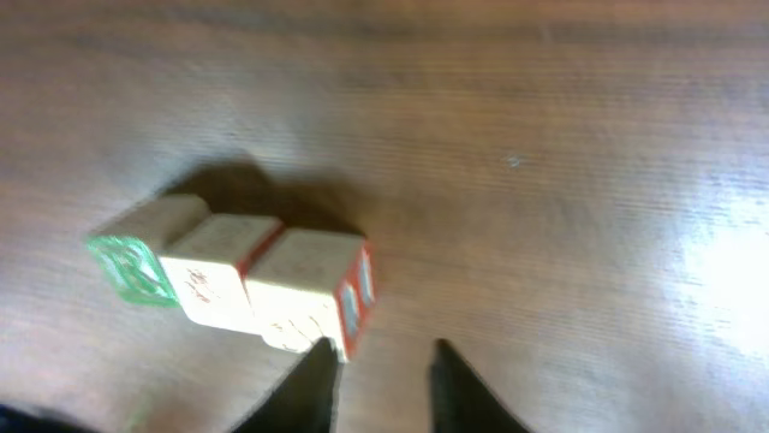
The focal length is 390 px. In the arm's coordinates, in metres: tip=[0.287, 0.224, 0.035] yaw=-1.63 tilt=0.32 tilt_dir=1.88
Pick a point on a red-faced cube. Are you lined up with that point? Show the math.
Red-faced cube: at (308, 282)
Going straight down, the gripper lands at: (419, 255)
Offset right in the picture ≈ -0.027 m
Offset up in the picture ≈ 0.002 m
Picture right, in the arm's axes = (cos(yaw), sin(yaw)) = (cos(-1.63), sin(-1.63)) = (-0.059, -0.998)
Picture up, in the arm's axes = (-sin(yaw), cos(yaw)) = (0.998, -0.059)
Move = offset right × picture right + offset up × picture up = -0.027 × (-0.059, -0.998) + 0.002 × (0.998, -0.059) = (0.004, 0.027) m
Target = tip + move = (0.287, 0.224) + (0.004, 0.027) = (0.291, 0.251) m
Length of the move = √(0.004² + 0.027²) = 0.027 m
Lined up (within 0.02 m)? 0.027 ≥ 0.02, so no
